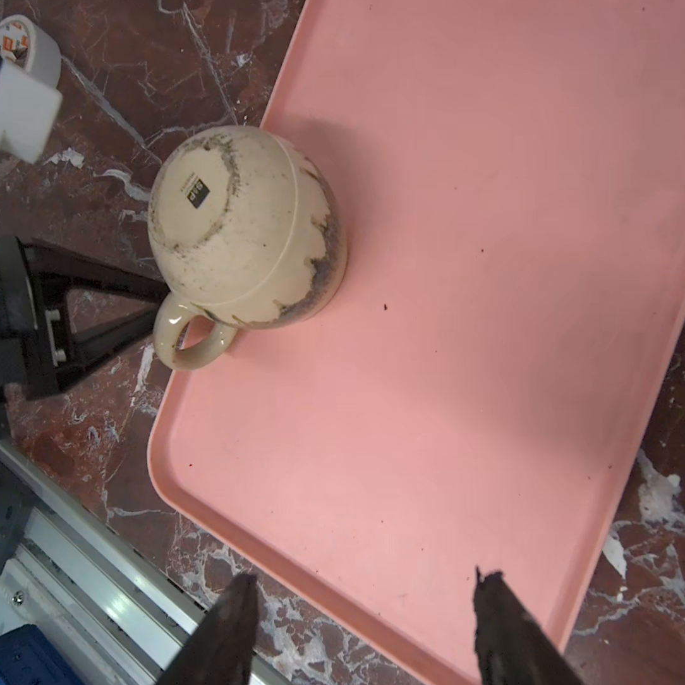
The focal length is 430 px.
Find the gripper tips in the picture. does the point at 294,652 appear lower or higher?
lower
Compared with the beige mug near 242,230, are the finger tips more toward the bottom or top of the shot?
bottom
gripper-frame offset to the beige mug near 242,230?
left 5.2 cm / up 4.5 cm / forward 13.7 cm
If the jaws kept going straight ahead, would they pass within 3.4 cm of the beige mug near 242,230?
nope
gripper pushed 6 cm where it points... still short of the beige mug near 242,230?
yep
